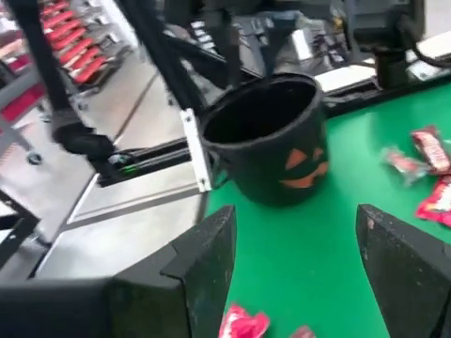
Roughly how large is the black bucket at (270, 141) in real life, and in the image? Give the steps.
Physical span ≈ 14.6 cm
Opposite edges: (207, 146), (325, 135)
Span in the image = √((325 − 207)² + (146 − 135)²) = 119 px
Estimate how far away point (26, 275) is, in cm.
181.9
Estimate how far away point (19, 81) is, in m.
2.980
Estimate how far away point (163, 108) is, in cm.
306.2
